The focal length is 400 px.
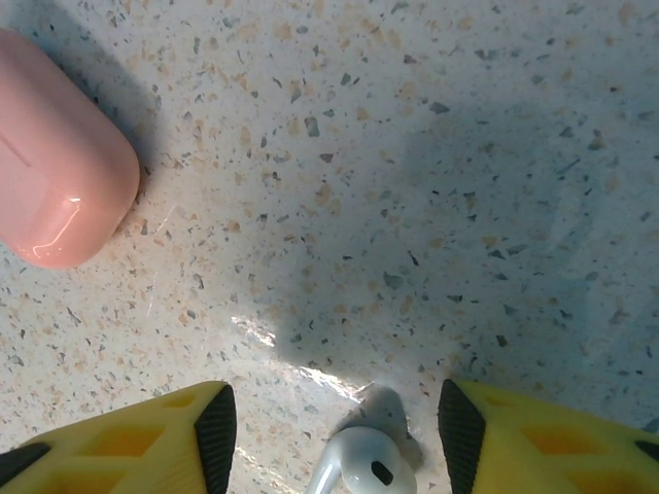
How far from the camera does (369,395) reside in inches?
4.02

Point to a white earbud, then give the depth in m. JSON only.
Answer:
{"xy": [366, 468], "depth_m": 0.095}

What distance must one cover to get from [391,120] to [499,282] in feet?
0.138

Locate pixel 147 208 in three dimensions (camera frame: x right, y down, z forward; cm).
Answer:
(-5.1, -1.2, 11.1)

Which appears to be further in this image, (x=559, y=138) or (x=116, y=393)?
(x=116, y=393)

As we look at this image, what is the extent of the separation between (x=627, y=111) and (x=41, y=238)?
13.0cm

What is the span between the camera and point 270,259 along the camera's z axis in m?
0.103

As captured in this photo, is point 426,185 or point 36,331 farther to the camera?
point 36,331

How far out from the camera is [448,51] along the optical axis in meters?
0.081

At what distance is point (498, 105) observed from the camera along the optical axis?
0.080 meters

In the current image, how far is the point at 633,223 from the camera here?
0.077 m

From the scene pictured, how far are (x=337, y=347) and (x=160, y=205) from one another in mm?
61

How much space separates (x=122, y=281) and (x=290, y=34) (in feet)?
0.274

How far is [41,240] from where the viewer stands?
3.86 inches

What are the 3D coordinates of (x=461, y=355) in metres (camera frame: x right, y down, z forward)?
(0.030, 0.024, 0.093)

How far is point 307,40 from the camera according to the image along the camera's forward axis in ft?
0.291

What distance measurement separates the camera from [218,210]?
0.104 metres

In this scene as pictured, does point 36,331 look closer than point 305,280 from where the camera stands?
No

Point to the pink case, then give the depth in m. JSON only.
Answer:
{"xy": [57, 175], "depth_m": 0.091}
